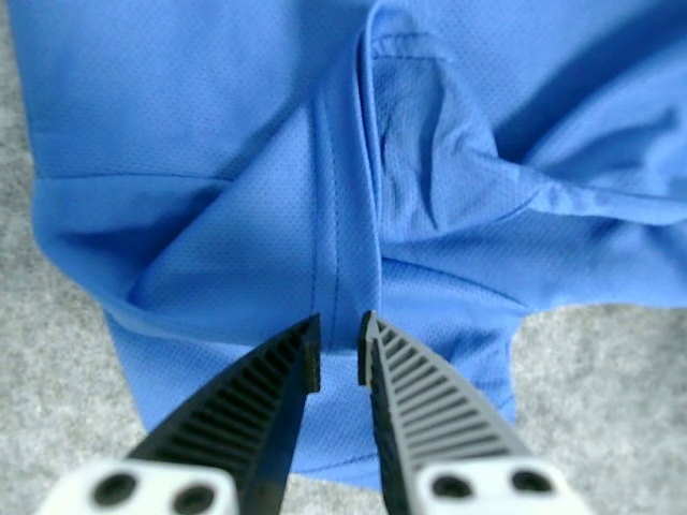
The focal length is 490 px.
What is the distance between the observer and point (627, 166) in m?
0.128

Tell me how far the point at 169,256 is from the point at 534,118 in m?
0.106

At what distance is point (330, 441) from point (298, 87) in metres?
0.103

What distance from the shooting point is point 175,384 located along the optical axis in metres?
0.147

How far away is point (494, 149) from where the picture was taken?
0.425ft

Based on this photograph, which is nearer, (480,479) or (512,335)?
(480,479)

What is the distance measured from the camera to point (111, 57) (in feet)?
0.431

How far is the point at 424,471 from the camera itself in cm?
7.4

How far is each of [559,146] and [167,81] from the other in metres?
0.106

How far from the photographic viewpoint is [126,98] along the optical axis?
0.133 meters

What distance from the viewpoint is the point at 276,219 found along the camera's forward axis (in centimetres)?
13.1

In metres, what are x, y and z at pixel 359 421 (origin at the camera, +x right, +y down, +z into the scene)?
(0.007, 0.050, 0.145)

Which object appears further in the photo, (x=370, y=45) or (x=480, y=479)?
(x=370, y=45)

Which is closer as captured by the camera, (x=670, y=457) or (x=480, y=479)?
(x=480, y=479)

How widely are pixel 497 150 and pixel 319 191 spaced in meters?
0.050

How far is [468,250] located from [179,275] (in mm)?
81

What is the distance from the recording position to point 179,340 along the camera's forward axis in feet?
0.470

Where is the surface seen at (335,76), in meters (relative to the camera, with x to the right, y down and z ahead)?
(0.000, -0.046, 0.127)

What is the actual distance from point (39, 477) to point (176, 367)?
0.225 ft

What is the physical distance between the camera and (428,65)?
12.9 cm

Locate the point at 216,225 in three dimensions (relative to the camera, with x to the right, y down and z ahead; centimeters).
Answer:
(-3.2, -0.8, 13.3)
